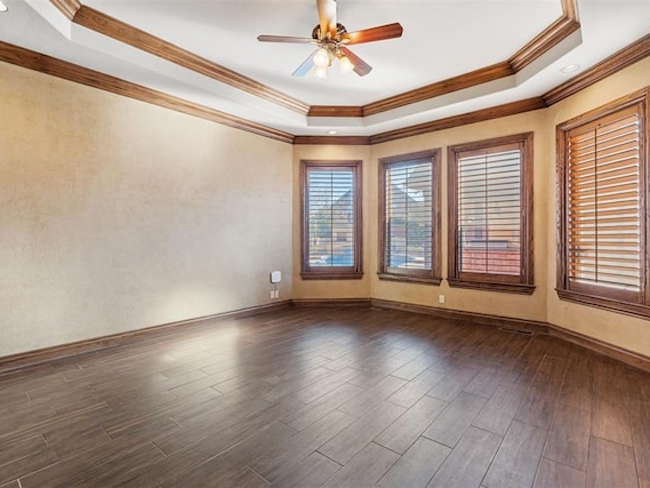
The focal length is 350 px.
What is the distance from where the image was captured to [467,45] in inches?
140

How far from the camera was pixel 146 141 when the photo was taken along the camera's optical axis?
402 cm

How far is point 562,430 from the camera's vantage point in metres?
2.24

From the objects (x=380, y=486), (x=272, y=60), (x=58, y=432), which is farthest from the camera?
(x=272, y=60)

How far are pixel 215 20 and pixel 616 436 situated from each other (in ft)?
14.1

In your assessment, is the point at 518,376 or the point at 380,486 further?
the point at 518,376

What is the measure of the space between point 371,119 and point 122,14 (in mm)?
3391

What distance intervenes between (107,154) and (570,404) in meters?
4.81

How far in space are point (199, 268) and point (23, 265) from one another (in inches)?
71.8

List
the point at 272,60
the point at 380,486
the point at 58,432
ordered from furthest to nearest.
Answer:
1. the point at 272,60
2. the point at 58,432
3. the point at 380,486

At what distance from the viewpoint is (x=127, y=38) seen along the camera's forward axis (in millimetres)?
3212

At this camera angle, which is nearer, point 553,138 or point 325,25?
point 325,25

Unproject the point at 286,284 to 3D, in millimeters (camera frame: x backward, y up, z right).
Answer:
(-5762, -668, -657)

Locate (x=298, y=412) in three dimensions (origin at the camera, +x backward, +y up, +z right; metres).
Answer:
(-2.43, -1.18, -0.19)

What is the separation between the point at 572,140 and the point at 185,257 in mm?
4845

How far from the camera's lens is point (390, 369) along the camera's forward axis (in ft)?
10.5

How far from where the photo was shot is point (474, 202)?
4951mm

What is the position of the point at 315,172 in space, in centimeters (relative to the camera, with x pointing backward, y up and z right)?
(-591, 123, -16)

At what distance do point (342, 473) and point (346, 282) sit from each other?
417 cm

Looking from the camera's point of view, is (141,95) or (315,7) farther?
(141,95)

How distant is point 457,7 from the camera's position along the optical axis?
9.66 ft

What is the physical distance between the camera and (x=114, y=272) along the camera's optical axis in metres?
3.75

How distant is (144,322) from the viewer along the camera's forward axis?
4016 millimetres
